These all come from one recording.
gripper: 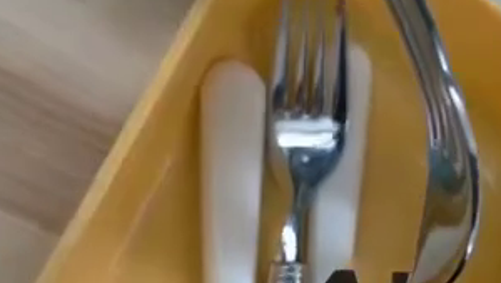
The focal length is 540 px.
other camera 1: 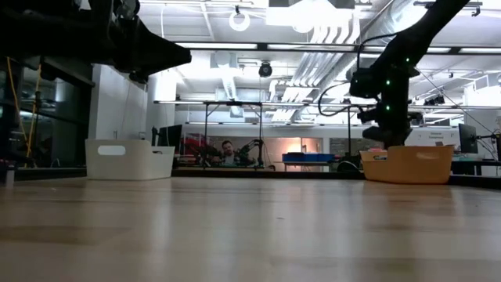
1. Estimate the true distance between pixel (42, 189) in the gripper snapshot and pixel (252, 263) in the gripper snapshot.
6.1 cm
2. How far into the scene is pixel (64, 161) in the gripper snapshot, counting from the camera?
15.8 cm
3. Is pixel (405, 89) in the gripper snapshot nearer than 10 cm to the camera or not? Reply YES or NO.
NO
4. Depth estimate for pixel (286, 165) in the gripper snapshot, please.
15.8 cm
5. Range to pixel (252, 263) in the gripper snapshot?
15.8 cm
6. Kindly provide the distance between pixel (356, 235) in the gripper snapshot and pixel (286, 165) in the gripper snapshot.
3.5 cm
